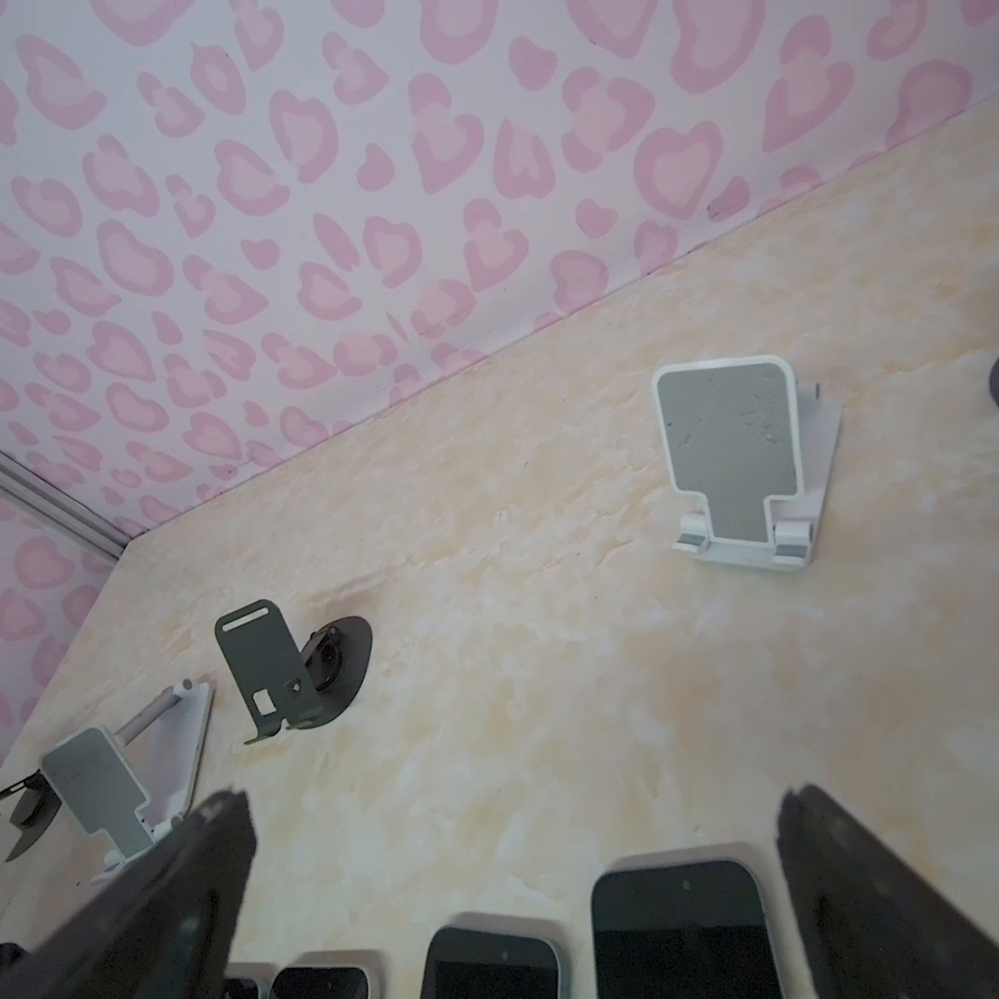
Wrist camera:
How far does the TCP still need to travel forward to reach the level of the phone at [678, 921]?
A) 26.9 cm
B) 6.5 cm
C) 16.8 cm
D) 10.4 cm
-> B
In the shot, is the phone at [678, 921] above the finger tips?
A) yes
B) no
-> B
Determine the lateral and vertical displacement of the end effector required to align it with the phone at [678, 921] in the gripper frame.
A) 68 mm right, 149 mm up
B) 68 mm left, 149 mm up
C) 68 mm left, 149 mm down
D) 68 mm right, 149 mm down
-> D
